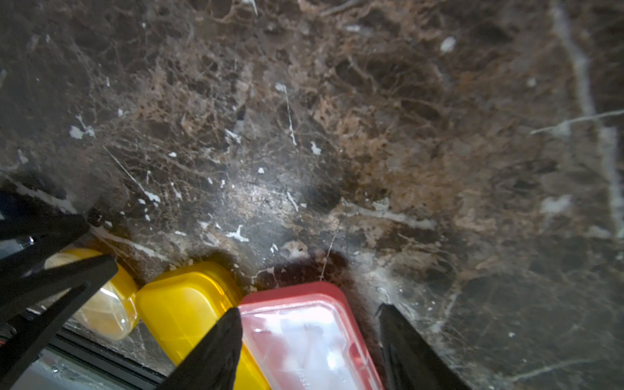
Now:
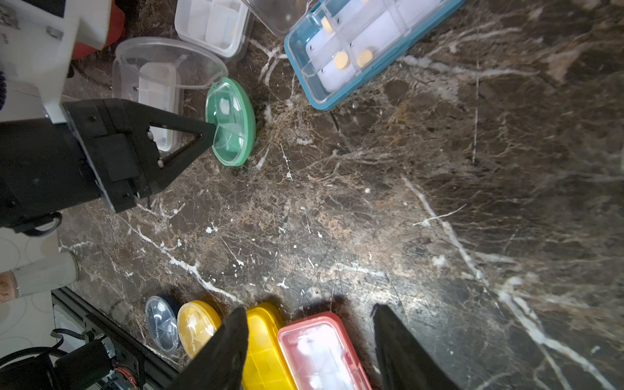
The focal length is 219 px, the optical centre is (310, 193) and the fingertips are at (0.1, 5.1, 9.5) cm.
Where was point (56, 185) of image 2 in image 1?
out of view
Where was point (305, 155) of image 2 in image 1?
out of view
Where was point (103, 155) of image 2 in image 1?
out of view
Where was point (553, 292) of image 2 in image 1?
out of view
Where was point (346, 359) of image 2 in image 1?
[351, 351]
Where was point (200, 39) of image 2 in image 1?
out of view
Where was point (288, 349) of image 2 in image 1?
[251, 334]
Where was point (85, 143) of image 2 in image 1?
out of view
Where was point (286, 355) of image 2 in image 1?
[248, 341]
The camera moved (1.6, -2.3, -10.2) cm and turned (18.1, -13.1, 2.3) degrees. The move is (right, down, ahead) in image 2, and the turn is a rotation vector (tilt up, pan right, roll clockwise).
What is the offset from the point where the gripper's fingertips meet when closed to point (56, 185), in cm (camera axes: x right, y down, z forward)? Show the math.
In image 1: out of view, so can't triangulate
Depth ≈ 13.4 cm
Right of the camera ≈ -15.7 cm
Down from the camera ≈ -0.5 cm
Offset = (right, down, depth) − fingertips = (-15.7, -0.5, 13.4) − (0.1, 5.1, 9.5) = (-15.8, -5.6, 3.9) cm
Between the fingers? no
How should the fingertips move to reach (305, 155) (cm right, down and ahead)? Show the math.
In image 1: out of view, so can't triangulate
Depth ≈ 19.5 cm
Right of the camera ≈ -0.4 cm
Down from the camera ≈ -3.2 cm
Offset = (right, down, depth) − fingertips = (-0.4, -3.2, 19.5) − (0.1, 5.1, 9.5) = (-0.5, -8.3, 10.0) cm
Between the fingers? no
